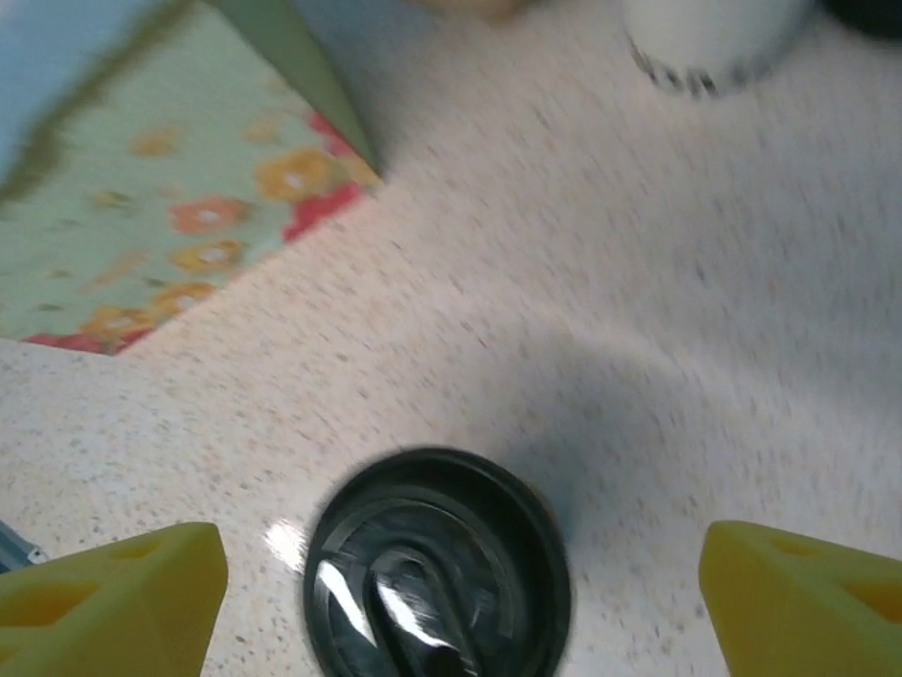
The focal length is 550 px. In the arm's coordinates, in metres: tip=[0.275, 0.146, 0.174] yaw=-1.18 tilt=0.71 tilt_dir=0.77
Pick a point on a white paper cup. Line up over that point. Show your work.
White paper cup: pixel (702, 48)
Spot straight below the gripper: (538, 507)
Error right in the picture ≈ 0.065 m
Error up in the picture ≈ 0.168 m
Picture right, in the arm's axes = (cos(yaw), sin(yaw)) = (cos(-1.18), sin(-1.18)) = (0.381, -0.925)
Picture up, in the arm's axes = (-sin(yaw), cos(yaw)) = (0.925, 0.381)
Move = error right * picture right + error up * picture up = 0.065 * (0.381, -0.925) + 0.168 * (0.925, 0.381) = (0.180, 0.004) m
Target = tip + move = (0.275, 0.146) + (0.180, 0.004) = (0.455, 0.150) m
Length of the move = sqrt(0.180^2 + 0.004^2) = 0.180 m
Lined up before the move (within 0.02 m)? 0.180 >= 0.02, so no
